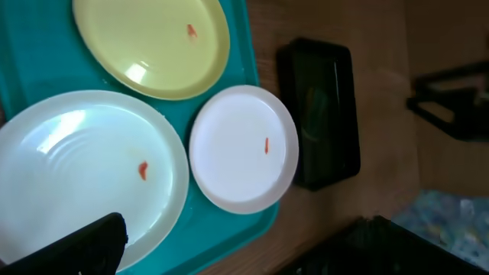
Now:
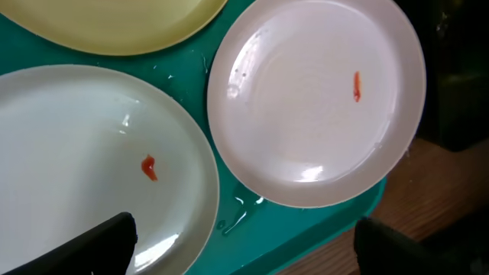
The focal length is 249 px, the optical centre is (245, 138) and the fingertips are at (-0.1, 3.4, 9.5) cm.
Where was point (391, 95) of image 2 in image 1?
[282, 154]
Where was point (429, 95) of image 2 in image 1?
[300, 158]
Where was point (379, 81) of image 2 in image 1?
[277, 145]
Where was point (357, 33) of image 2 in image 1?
[268, 117]
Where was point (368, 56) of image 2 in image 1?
[272, 130]
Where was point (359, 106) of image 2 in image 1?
[265, 157]
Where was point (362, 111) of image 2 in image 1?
[267, 160]
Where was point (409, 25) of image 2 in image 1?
[291, 119]
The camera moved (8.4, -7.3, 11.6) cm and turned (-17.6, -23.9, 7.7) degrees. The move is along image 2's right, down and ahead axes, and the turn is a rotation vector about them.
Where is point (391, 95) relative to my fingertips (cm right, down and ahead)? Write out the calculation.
In image 1: (282, 154)
Lens distortion: small
Without the rotation = (282, 154) rotated by (17.6, 23.9, -7.7) degrees = (403, 57)
Disparity in y = 57 - 95 = -38 px
Pixels from centre = 57 - 138 = -81 px
Depth = (focal length · move down - pixels from centre · move ahead) / disparity = (249 · (-7.3) - (-81) · 11.6) / (-38) = (-1817.7 - (-939.6)) / (-38) = -878.1 / (-38) = 23.1 cm
Right of the camera ≈ 13.7 cm
Down from the camera ≈ -4.0 cm
From the fingertips = (right, down, depth) - fingertips = (13.7, -4.0, 23.1) - (-0.1, 3.4, 9.5) = (13.8, -7.4, 13.6) cm
Is that point where the fingertips would close? no
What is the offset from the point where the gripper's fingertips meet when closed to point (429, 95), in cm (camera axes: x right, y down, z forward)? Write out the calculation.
In image 1: (300, 158)
Lens distortion: small
Without the rotation = (300, 158) rotated by (17.6, 23.9, -7.7) degrees = (430, 57)
Disparity in y = 57 - 95 = -38 px
Pixels from centre = 57 - 138 = -81 px
Depth = (focal length · move down - pixels from centre · move ahead) / disparity = (249 · (-7.3) - (-81) · 11.6) / (-38) = (-1817.7 - (-939.6)) / (-38) = -878.1 / (-38) = 23.1 cm
Right of the camera ≈ 17.2 cm
Down from the camera ≈ -4.0 cm
From the fingertips = (right, down, depth) - fingertips = (17.2, -4.0, 23.1) - (-0.1, 3.4, 9.5) = (17.3, -7.4, 13.6) cm
Is that point where the fingertips would close? no
